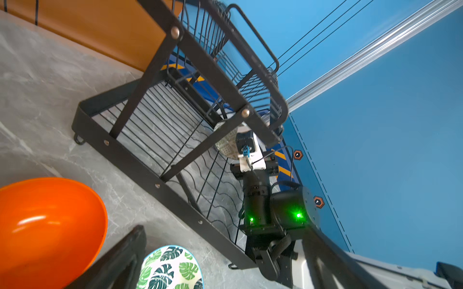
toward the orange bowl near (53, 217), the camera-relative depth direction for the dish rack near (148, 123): closer
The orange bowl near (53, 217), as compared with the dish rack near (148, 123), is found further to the left in the image.
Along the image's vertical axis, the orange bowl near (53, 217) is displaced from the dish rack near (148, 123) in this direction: down.
